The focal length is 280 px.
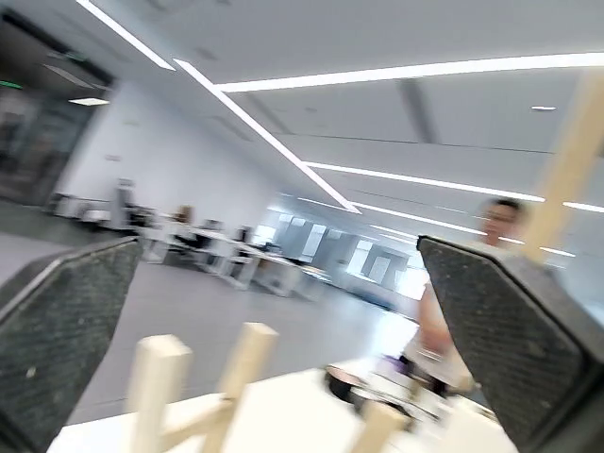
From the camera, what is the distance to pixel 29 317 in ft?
0.206

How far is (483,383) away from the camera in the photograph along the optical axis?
7.7cm

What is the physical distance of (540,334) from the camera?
62 millimetres

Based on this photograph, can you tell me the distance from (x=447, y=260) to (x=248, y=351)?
0.819ft

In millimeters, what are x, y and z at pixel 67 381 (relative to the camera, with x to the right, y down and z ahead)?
(-60, 38, 74)

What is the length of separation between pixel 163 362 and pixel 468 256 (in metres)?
0.219

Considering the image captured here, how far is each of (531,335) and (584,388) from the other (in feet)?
0.040

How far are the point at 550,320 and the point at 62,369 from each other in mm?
115

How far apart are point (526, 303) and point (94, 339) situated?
0.111 metres

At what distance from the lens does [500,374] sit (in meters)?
0.072

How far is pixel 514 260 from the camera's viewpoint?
0.227 feet

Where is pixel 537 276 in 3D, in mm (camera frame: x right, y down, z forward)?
(55, 9, 66)

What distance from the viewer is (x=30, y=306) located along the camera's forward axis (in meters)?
0.063

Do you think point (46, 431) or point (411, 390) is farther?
point (411, 390)

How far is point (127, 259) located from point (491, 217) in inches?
56.81

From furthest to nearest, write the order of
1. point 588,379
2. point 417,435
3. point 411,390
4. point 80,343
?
point 411,390
point 417,435
point 80,343
point 588,379

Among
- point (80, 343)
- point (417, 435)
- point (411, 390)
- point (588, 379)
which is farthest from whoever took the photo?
point (411, 390)

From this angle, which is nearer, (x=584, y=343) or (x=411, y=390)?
(x=584, y=343)

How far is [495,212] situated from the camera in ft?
4.002

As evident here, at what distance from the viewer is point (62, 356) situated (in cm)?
7.2

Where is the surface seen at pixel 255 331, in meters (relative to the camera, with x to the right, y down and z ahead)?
(-0.044, 0.094, 0.285)

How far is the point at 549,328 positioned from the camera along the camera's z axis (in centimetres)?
6.0
